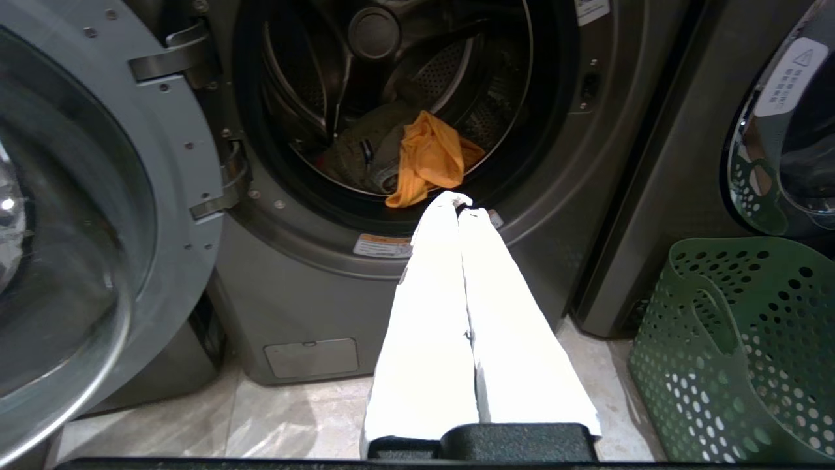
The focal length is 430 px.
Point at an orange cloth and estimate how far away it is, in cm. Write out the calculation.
Position in the image: (439, 154)
Edges: (397, 207), (453, 128)
Size in pixels = √((453 − 397)² + (207 − 128)²) = 97 px
True size ≈ 16.6 cm
Distance from the camera = focal length × true size ÷ size in pixels = 430 × 16.6 ÷ 97 = 73.6 cm
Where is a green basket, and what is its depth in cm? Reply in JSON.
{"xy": [732, 371], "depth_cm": 56.4}
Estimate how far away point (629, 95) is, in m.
0.565
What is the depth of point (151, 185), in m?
0.425
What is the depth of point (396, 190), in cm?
71.0
